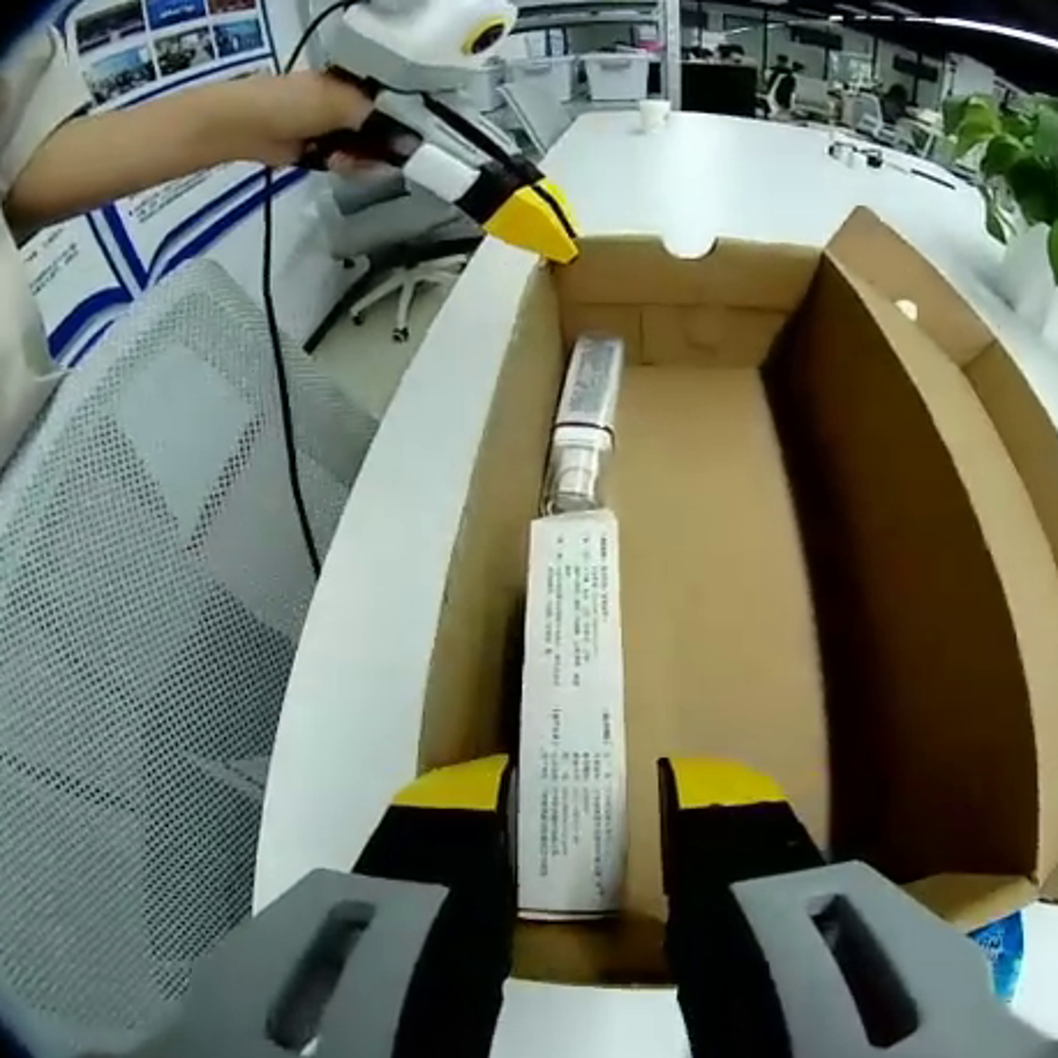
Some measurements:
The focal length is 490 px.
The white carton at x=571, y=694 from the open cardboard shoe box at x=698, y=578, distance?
0.103 m
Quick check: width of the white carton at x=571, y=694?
0.026 m
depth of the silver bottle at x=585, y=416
0.223 m
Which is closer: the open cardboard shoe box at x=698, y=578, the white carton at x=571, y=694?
the white carton
